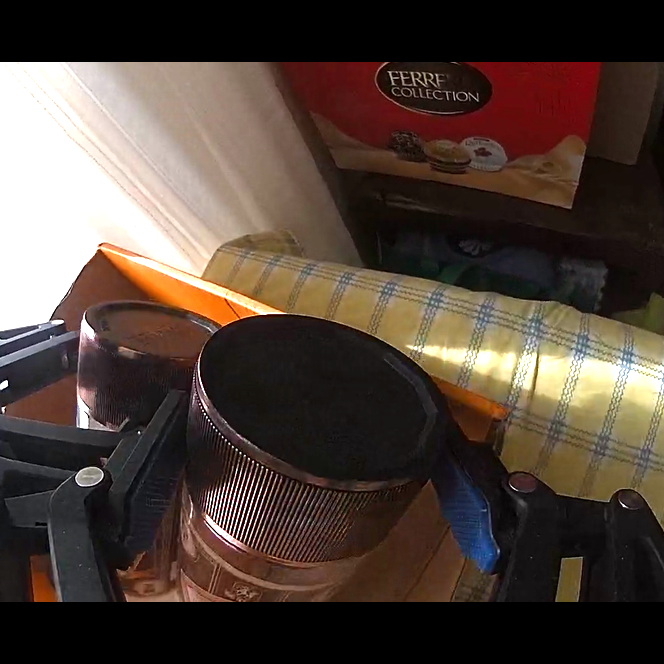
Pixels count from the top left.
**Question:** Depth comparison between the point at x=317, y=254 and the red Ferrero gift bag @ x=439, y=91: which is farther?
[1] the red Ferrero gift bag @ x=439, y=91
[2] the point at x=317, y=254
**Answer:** 2

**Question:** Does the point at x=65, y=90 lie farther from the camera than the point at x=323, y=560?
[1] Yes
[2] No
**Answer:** 1

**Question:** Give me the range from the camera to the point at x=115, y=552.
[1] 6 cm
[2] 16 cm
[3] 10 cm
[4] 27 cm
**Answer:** 1

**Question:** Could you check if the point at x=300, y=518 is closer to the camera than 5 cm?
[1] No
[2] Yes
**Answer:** 1

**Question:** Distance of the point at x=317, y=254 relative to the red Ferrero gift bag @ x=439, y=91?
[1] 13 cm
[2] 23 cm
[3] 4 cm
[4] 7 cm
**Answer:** 2

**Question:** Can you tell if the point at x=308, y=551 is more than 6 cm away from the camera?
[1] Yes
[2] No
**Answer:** 1

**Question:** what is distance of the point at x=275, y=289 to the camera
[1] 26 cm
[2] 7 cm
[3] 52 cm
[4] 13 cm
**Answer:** 1

